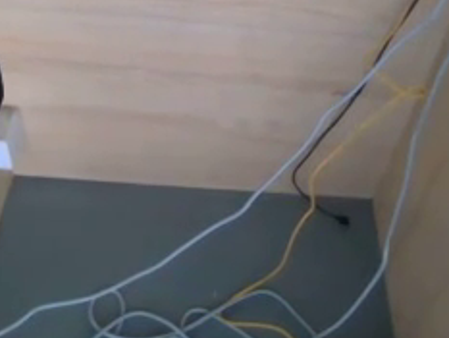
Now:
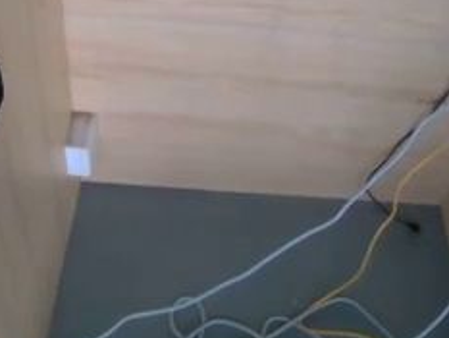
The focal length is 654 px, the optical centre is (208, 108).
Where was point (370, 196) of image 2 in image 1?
[298, 189]
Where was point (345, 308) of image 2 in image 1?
[266, 299]
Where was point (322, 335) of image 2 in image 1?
[240, 326]
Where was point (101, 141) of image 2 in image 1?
[24, 135]
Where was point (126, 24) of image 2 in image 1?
[34, 15]
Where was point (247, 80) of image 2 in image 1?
[162, 72]
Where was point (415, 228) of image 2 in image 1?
[344, 222]
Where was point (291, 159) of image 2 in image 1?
[217, 152]
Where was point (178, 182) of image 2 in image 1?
[108, 175]
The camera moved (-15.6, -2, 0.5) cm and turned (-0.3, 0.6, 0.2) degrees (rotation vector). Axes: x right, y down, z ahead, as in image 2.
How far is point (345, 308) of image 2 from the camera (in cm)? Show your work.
Match in image 1: (266, 299)
Lens distortion: small
Without the rotation = (266, 299) rotated by (0.3, -0.6, -0.2) degrees = (260, 295)
Shift in x = 260 - 345 = -85 px
Pixels from centre = 260 - 208 = 52 px
Depth = (focal length × move right - pixels from centre × move ahead) / shift = (654 × (-15.6) - 52 × 0.5) / (-85) = (-10202.4 - 26) / (-85) = -10228.4 / (-85) = 120.3 cm
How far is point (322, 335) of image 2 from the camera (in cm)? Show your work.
Match in image 1: (240, 326)
Lens distortion: small
Without the rotation = (240, 326) rotated by (0.3, -0.6, -0.2) degrees = (234, 322)
Shift in x = 234 - 322 = -88 px
Pixels from centre = 234 - 208 = 26 px
Depth = (focal length × move right - pixels from centre × move ahead) / shift = (654 × (-15.6) - 26 × 0.5) / (-88) = (-10202.4 - 13) / (-88) = -10215.4 / (-88) = 116.1 cm
